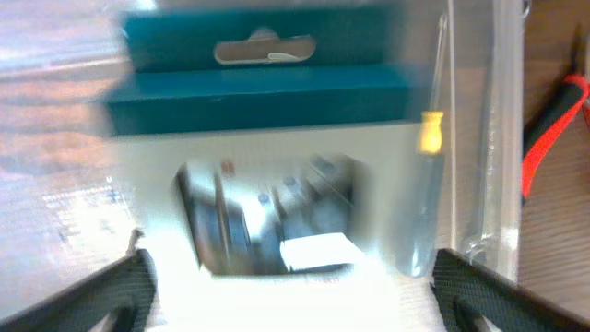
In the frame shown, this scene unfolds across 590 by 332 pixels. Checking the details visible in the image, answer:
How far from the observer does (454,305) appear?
0.08 meters

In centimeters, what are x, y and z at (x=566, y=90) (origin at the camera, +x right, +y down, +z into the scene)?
(15.9, -4.3, 17.1)

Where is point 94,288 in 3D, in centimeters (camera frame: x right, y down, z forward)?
(-4.5, 2.8, 6.7)

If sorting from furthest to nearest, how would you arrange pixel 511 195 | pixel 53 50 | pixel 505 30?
pixel 511 195 > pixel 505 30 > pixel 53 50

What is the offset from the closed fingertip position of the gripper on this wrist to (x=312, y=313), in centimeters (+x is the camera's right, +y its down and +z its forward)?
(1.4, 6.2, 10.1)

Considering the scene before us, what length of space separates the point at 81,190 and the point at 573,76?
28.2 cm

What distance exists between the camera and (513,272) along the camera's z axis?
20.7cm

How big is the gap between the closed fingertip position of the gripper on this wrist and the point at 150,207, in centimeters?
10.5

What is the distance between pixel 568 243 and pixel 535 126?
9.6 centimetres

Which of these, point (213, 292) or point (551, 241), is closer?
point (213, 292)

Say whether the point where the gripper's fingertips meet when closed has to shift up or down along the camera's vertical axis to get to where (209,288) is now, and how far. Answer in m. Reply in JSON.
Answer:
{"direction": "down", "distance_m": 0.040}

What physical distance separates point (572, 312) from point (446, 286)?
23.0 cm

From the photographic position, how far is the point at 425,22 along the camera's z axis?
0.521 feet

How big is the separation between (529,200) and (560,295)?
87 mm

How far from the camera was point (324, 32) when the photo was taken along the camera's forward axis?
0.505 feet

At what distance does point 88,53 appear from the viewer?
0.469ft

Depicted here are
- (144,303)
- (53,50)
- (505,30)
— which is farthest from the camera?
(505,30)

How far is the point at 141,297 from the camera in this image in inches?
3.32

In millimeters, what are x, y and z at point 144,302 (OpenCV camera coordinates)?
(-43, 40, 86)

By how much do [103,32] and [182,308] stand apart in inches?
6.25

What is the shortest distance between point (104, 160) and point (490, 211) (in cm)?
23.3

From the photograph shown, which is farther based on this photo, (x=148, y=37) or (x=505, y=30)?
(x=505, y=30)

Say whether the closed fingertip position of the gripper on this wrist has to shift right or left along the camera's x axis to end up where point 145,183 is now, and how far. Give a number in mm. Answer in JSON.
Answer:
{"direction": "left", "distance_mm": 79}

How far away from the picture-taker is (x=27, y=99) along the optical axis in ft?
0.47

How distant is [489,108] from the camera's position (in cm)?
17.5

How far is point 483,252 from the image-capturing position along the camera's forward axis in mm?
200

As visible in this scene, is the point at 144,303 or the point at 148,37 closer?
the point at 144,303
